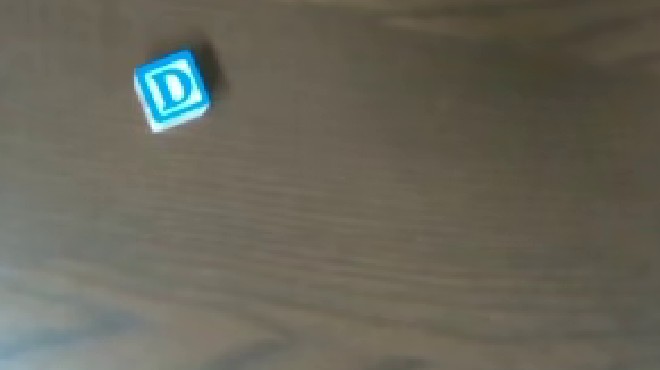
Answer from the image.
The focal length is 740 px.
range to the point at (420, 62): 16.8 in
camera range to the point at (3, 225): 14.1 in
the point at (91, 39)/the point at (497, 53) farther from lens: the point at (497, 53)
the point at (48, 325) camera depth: 14.2 in
